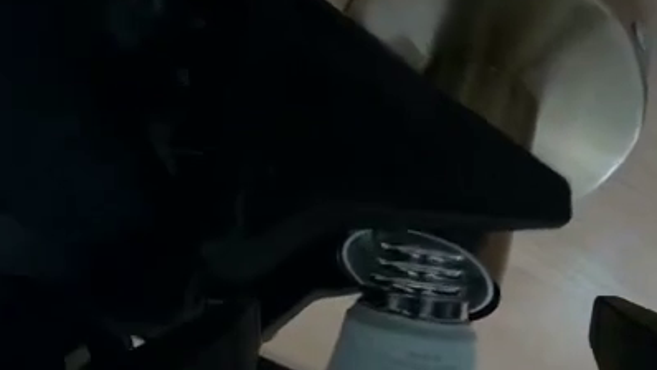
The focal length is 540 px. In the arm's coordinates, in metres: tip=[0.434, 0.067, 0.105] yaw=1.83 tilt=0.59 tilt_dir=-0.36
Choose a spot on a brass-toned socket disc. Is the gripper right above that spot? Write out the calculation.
Brass-toned socket disc: at (548, 40)
Where the gripper would land: (456, 262)
Offset right in the image ≈ 0.005 m
Offset up in the image ≈ 0.017 m
Image right, in the arm's axes = (cos(yaw), sin(yaw)) = (cos(1.83), sin(1.83)) = (-0.256, 0.967)
Image up, in the arm's axes = (-sin(yaw), cos(yaw)) = (-0.967, -0.256)
Move = offset right * image right + offset up * image up = 0.005 * (-0.256, 0.967) + 0.017 * (-0.967, -0.256) = (-0.018, 0.000) m
New position = tip + move = (0.434, 0.067) + (-0.018, 0.000) = (0.416, 0.067) m
Length of the move = sqrt((-0.018)^2 + 0.000^2) = 0.018 m
Lined up (within 0.02 m)? 0.018 < 0.02, so yes
